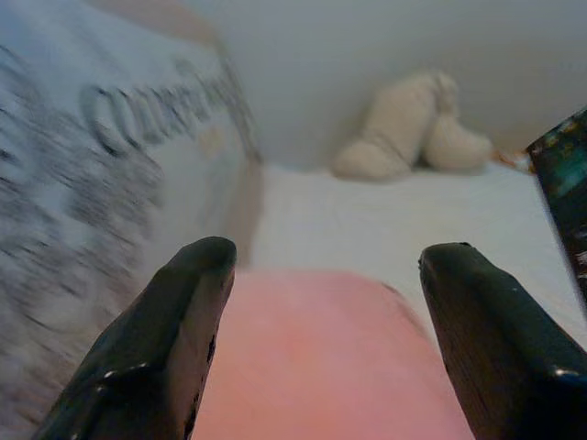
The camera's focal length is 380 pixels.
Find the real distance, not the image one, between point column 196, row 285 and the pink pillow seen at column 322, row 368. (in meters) around 0.187 meters
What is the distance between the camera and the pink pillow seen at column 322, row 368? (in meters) around 0.240 meters
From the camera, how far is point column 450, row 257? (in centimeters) around 9.2 centimeters
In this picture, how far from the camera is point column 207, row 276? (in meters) around 0.082 meters
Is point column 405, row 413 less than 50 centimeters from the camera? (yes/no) yes
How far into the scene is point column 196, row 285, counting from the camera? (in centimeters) around 7.5 centimeters
